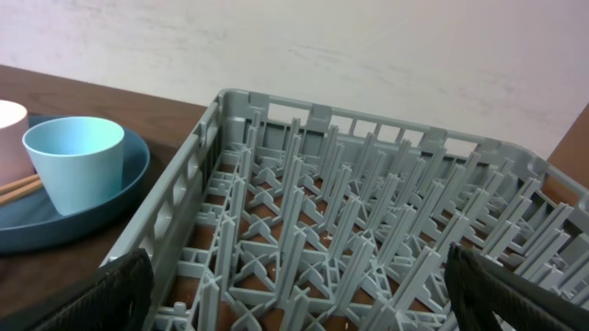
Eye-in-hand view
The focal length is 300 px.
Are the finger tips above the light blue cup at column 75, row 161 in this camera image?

No.

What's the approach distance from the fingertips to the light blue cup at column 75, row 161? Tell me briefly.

0.152 metres or so.

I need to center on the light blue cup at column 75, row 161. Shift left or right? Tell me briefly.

Left for the light blue cup at column 75, row 161.

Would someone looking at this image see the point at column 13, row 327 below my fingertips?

Yes.

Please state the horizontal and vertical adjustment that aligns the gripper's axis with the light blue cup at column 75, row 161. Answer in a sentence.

It's 0.181 metres to the left and 0.029 metres down in the gripper's frame.

